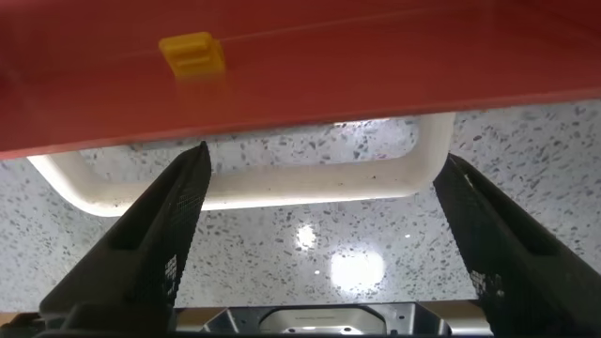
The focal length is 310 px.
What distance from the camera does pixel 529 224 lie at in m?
0.083

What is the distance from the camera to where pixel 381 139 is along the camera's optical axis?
143mm

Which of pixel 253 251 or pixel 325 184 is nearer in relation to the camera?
pixel 325 184

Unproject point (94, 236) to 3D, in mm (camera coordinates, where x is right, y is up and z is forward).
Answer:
(-134, -42, 198)

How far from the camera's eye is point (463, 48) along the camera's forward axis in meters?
0.085

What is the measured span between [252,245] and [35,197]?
13.2 cm

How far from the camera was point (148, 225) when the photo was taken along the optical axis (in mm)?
84

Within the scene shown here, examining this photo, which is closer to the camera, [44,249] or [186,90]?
[186,90]

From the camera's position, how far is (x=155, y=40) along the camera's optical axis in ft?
0.387

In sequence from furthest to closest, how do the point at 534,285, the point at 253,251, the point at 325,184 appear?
1. the point at 253,251
2. the point at 325,184
3. the point at 534,285

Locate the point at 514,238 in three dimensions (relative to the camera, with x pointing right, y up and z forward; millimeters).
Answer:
(57, -17, 79)

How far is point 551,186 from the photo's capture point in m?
0.155

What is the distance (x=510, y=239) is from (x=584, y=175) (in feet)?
0.371

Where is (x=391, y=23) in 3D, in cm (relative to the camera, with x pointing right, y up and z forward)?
(3.2, 5.2, 10.5)

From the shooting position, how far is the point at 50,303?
0.062m

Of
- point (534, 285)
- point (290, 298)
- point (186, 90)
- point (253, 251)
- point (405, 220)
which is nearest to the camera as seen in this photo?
point (534, 285)

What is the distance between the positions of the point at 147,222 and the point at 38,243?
0.613 ft

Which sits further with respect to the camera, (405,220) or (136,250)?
(405,220)

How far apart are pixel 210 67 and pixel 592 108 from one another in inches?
6.16

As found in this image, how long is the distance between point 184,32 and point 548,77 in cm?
11.6

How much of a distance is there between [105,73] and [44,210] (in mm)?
125

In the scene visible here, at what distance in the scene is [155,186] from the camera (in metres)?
0.093

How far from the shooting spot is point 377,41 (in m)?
0.097
